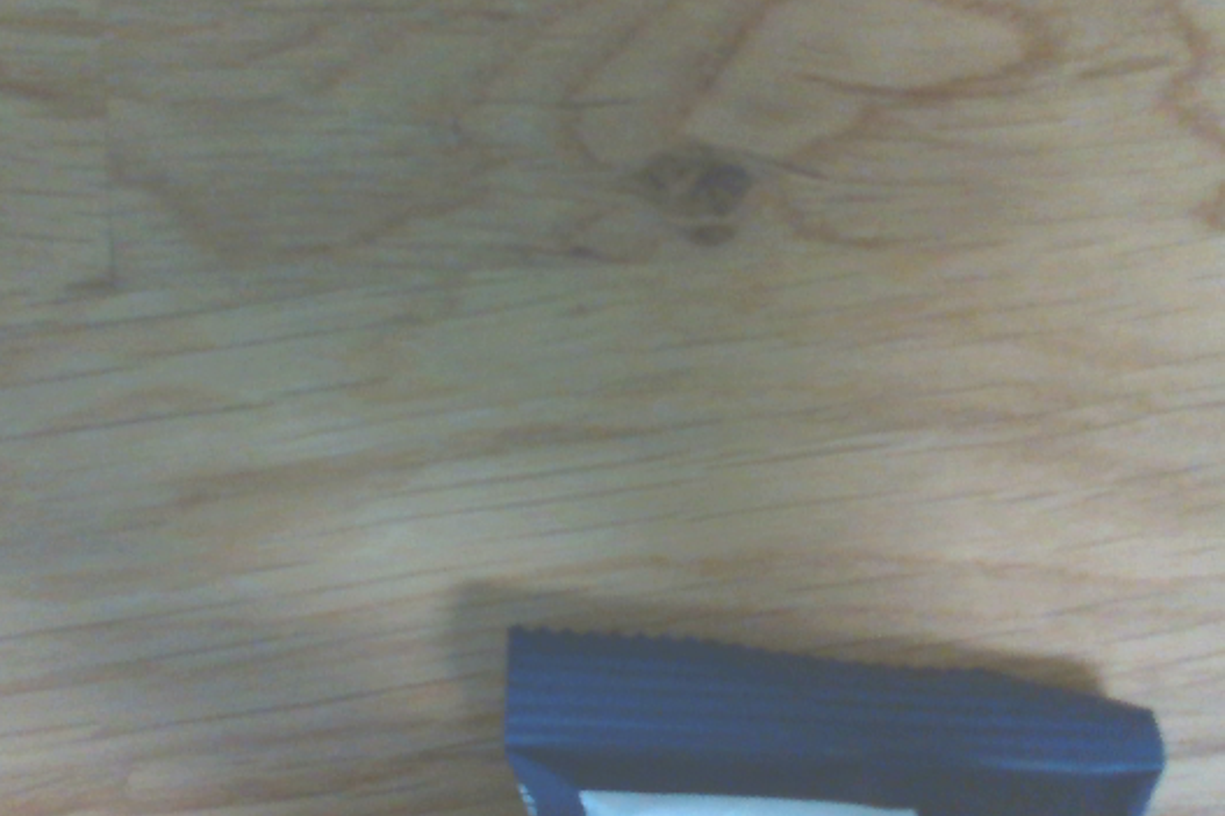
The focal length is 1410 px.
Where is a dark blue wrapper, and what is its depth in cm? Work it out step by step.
Location: (831, 770)
Endpoints: (506, 753), (1149, 796)
Apparent size = √((1149 - 506)² + (796 - 753)²) = 644 px
Physical size ≈ 6.2 cm
Distance = focal length · physical size / apparent size = 1410 · 6.2 / 644 = 13.6 cm
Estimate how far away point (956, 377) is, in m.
0.15
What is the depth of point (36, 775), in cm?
15.1
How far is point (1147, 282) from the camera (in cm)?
15.5
